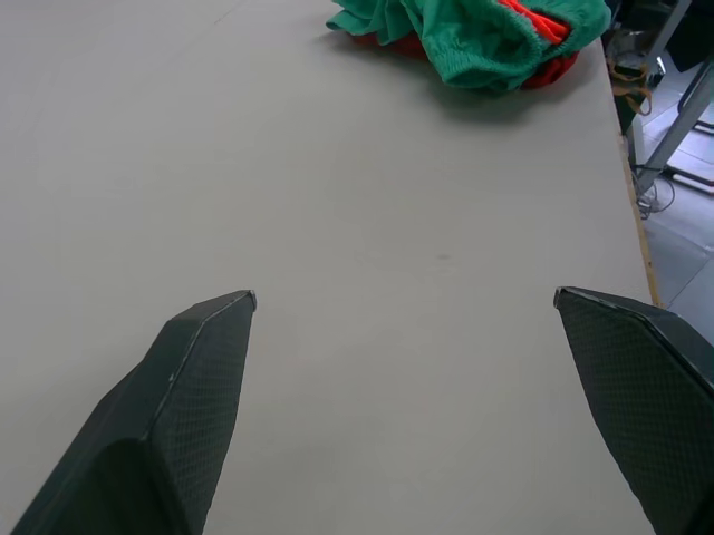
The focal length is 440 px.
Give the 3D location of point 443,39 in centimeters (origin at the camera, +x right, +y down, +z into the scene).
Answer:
(6.3, -16.6, 31.8)

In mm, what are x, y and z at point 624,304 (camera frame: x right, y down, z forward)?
(49, 7, 79)

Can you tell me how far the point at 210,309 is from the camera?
0.271 ft

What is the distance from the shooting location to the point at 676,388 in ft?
0.21

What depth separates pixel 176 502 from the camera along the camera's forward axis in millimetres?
60

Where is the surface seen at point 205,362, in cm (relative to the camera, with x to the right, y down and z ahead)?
(-2.4, 1.5, 7.1)

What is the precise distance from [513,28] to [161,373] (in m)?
0.34

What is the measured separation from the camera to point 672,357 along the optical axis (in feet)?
0.21

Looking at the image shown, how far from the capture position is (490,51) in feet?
1.05

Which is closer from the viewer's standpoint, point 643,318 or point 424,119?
point 643,318

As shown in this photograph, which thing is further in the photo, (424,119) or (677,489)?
(424,119)

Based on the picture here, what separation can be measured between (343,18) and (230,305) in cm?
39.1

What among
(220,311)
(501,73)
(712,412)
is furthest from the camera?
(501,73)

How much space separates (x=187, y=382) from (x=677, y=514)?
0.245 ft

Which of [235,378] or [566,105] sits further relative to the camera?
[566,105]

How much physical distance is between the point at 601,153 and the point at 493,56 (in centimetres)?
10.5

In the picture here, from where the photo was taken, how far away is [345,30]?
39.8 cm

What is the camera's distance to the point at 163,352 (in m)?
0.07

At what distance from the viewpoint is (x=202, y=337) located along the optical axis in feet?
0.23

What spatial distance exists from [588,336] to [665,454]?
0.087 ft

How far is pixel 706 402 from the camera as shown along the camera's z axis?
5.9 centimetres

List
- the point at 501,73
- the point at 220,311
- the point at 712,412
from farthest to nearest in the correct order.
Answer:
the point at 501,73
the point at 220,311
the point at 712,412

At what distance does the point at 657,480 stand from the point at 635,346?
21 millimetres
